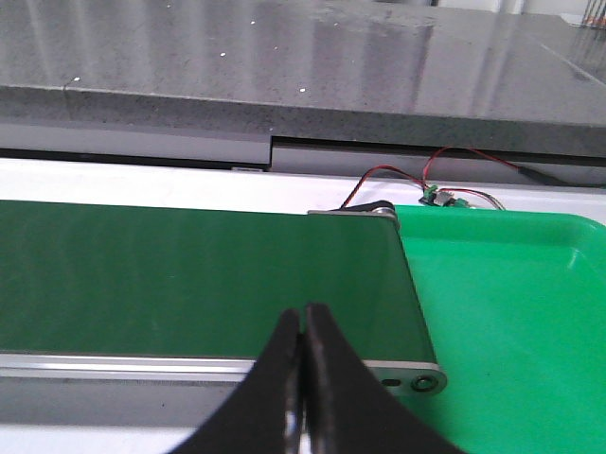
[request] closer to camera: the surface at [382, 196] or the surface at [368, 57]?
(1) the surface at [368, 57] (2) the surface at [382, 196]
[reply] (2) the surface at [382, 196]
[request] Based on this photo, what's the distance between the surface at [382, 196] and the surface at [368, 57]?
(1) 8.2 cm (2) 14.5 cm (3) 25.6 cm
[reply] (3) 25.6 cm
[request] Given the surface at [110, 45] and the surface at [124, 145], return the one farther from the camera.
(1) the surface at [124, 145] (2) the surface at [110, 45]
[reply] (2) the surface at [110, 45]
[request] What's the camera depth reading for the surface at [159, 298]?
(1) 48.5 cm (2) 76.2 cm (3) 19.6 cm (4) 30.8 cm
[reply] (4) 30.8 cm
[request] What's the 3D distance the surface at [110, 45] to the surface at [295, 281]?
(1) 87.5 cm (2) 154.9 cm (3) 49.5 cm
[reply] (3) 49.5 cm
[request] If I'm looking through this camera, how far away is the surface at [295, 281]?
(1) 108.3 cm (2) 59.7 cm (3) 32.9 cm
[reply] (3) 32.9 cm
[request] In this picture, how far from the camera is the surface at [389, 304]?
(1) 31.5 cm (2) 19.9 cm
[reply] (1) 31.5 cm
